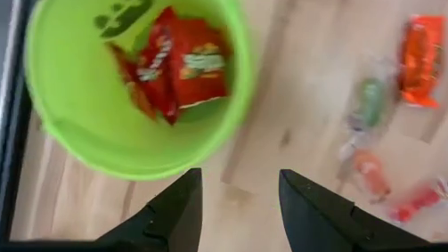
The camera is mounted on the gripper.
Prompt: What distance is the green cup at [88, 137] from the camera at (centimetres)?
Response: 21.2

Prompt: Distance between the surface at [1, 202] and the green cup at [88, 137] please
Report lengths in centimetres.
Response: 22.2

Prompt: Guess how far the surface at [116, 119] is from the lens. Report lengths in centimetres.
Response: 24.8

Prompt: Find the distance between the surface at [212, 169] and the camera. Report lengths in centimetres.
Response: 30.8

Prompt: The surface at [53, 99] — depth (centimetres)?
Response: 20.0

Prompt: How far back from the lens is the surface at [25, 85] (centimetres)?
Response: 30.3

